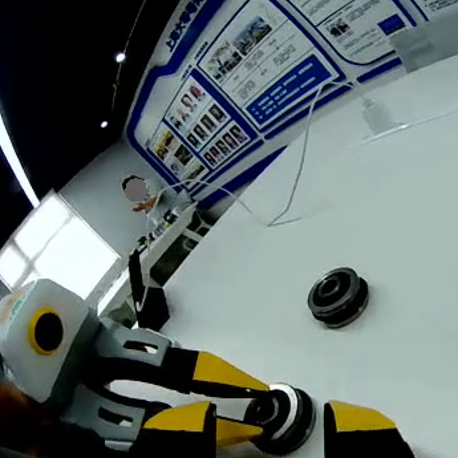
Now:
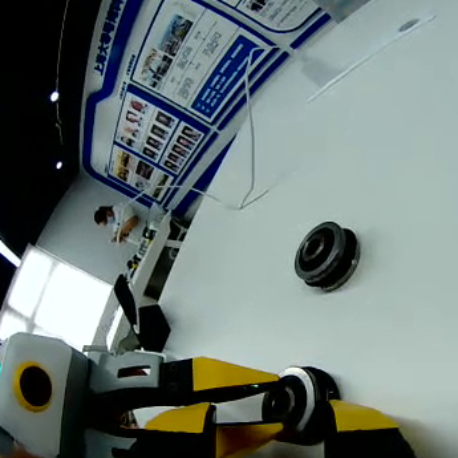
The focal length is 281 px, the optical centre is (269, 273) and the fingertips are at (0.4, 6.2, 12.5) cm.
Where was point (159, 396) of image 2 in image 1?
[158, 375]
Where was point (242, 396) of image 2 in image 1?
[233, 396]
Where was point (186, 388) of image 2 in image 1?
[186, 375]
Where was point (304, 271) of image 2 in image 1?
[315, 305]
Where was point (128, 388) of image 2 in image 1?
[130, 359]
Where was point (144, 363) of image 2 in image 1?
[152, 342]
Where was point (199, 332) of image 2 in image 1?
[200, 327]
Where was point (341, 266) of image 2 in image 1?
[349, 309]
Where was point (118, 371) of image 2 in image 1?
[126, 342]
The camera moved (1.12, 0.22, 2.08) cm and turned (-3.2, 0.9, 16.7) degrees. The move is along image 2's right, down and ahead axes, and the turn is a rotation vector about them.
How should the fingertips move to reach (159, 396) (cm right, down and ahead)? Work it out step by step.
Same point in image 1: (158, 375)
Lens distortion: too large to triangulate
Estimated depth ≈ 13.9 cm
Right of the camera ≈ -6.2 cm
Down from the camera ≈ 6.9 cm
From the fingertips = (right, down, depth) - fingertips = (-6.2, 6.9, 13.9) - (0.4, 6.2, 12.5) = (-6.6, 0.7, 1.4) cm
Between the fingers? no
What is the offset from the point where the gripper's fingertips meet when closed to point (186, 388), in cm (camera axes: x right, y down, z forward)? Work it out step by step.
Same point in image 1: (186, 375)
Lens distortion: too large to triangulate
Estimated depth ≈ 13.6 cm
Right of the camera ≈ -4.4 cm
Down from the camera ≈ 6.1 cm
From the fingertips = (right, down, depth) - fingertips = (-4.4, 6.1, 13.6) - (0.4, 6.2, 12.5) = (-4.8, -0.1, 1.1) cm
Between the fingers? maybe
